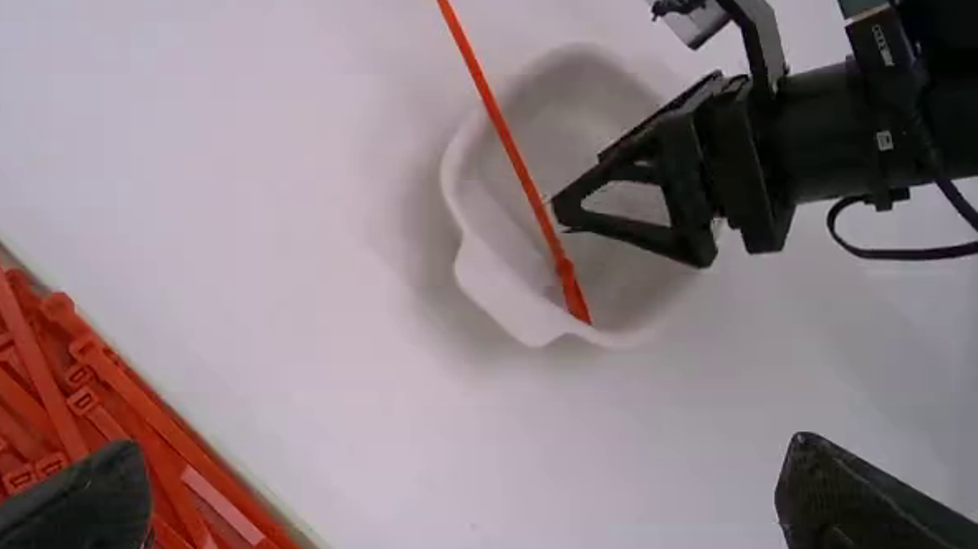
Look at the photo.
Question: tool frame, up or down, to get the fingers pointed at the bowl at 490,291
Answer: Down

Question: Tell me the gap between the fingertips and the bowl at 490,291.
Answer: About 7.9 inches

